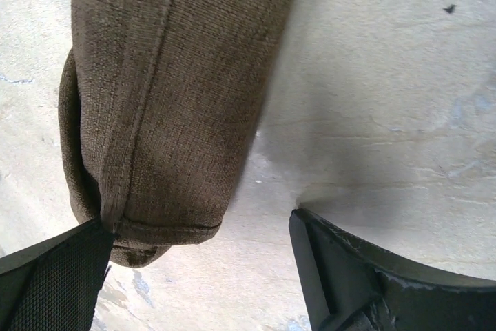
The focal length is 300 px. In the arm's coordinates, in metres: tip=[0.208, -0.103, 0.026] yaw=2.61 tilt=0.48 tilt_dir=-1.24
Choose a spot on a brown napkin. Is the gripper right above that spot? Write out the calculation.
Brown napkin: pixel (170, 60)
Spot straight below the gripper: (207, 218)
Error right in the image ≈ -0.010 m
Error up in the image ≈ 0.075 m
Image right, in the arm's axes = (cos(yaw), sin(yaw)) = (cos(2.61), sin(2.61)) = (-0.862, 0.507)
Image up, in the arm's axes = (-sin(yaw), cos(yaw)) = (-0.507, -0.862)
Move = error right × image right + error up × image up = -0.010 × (-0.862, 0.507) + 0.075 × (-0.507, -0.862) = (-0.029, -0.070) m
Goal = tip + move = (0.208, -0.103) + (-0.029, -0.070) = (0.179, -0.173) m
Distance to move = √((-0.029)² + (-0.070)²) = 0.076 m
Lined up (within 0.02 m)? 0.076 ≥ 0.02, so no
